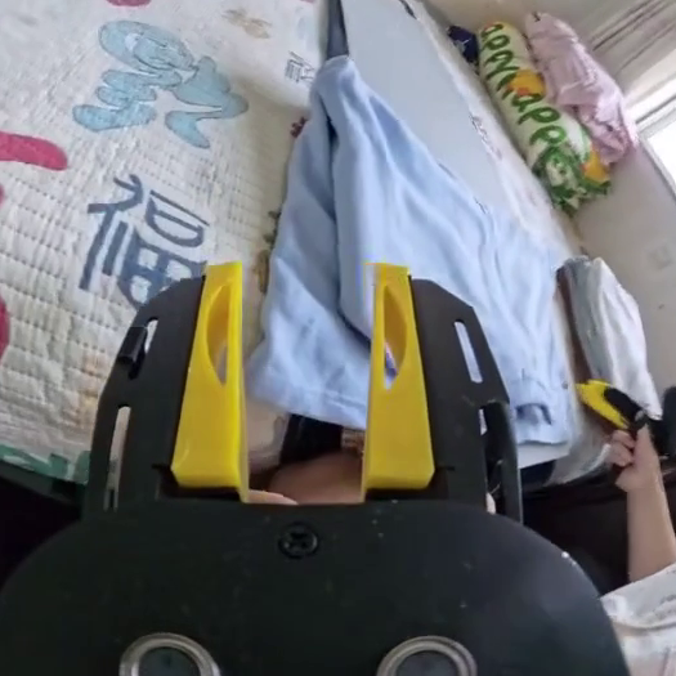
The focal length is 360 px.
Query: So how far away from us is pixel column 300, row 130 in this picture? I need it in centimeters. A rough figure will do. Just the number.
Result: 42
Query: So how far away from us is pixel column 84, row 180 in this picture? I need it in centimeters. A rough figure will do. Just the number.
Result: 21
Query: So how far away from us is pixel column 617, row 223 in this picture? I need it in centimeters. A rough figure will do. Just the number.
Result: 175
